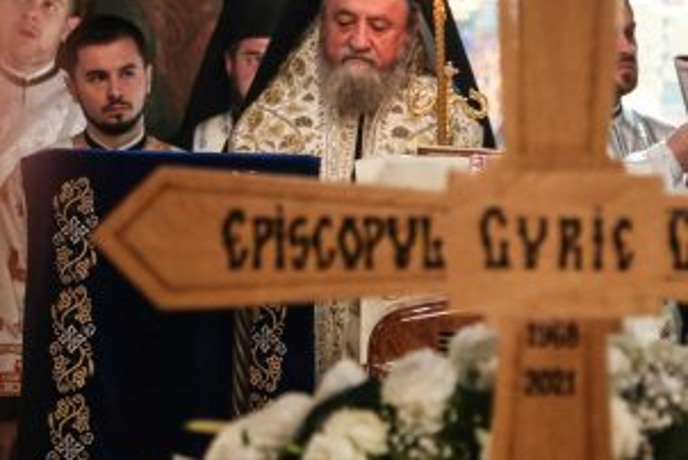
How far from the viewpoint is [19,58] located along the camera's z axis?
9.31 metres

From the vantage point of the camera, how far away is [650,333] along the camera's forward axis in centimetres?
246

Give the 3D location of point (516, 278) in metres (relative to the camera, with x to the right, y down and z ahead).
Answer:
(0.14, 0.04, 1.89)

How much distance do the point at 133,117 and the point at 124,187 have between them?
3017mm

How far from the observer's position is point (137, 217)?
184 centimetres

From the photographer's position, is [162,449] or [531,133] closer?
[531,133]

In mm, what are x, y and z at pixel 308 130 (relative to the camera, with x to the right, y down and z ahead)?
(-90, -254, 5913)

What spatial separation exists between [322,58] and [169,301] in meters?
4.08

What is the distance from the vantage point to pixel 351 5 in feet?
19.1

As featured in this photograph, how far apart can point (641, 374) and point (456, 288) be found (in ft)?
1.07

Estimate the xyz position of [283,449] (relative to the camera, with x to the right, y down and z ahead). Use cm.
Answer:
(-5, 20, 212)

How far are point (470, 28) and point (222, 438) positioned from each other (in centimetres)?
790

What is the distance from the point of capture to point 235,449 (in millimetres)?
2126

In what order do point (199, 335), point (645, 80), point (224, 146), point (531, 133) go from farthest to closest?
point (645, 80) > point (224, 146) > point (199, 335) > point (531, 133)

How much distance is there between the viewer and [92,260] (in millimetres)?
3535

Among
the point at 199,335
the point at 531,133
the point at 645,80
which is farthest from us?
the point at 645,80

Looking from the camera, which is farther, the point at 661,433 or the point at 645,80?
the point at 645,80

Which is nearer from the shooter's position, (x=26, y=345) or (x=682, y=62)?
(x=26, y=345)

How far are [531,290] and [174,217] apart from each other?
0.97 ft

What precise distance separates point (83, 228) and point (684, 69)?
187cm

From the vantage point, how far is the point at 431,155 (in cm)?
424

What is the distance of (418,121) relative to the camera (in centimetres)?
593

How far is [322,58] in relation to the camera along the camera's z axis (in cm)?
588
